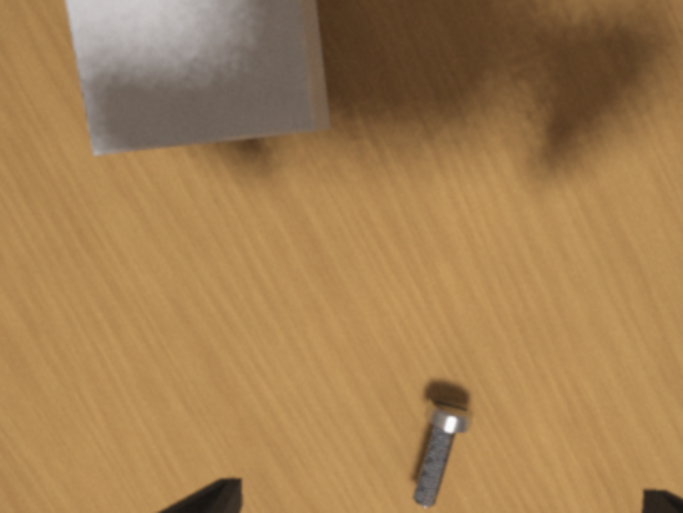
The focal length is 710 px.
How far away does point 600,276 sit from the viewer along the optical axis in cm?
22.2

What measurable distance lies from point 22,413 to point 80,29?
0.443ft

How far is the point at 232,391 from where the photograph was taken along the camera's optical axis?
23.9cm

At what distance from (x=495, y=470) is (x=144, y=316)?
0.415 ft

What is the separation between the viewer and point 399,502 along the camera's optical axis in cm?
24.2

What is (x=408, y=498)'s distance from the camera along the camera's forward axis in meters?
0.241

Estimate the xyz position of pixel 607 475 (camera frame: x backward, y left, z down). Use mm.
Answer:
(-234, -88, 72)

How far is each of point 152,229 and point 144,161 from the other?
0.022m

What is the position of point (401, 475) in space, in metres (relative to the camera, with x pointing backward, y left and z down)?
(-0.240, -0.020, 0.073)

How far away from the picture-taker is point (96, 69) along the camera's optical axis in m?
0.182

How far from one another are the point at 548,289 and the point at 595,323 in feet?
0.061

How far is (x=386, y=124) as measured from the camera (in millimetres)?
218

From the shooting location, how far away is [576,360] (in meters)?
0.227

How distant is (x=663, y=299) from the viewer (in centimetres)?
22.1

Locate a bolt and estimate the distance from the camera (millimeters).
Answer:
(440, 443), 225 millimeters
